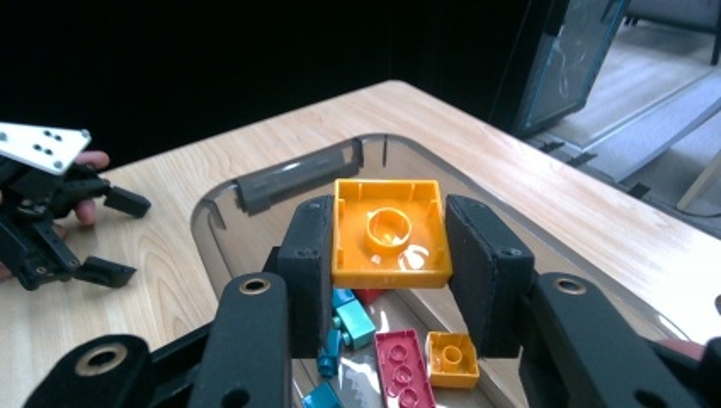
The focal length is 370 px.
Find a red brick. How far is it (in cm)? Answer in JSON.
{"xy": [403, 368], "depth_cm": 26.0}
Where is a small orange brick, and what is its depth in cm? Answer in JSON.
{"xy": [451, 357], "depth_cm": 26.2}
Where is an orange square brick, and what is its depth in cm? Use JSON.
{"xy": [388, 232], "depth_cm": 11.1}
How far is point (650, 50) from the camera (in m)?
2.60
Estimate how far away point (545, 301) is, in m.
0.07
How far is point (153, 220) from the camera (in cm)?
39.6
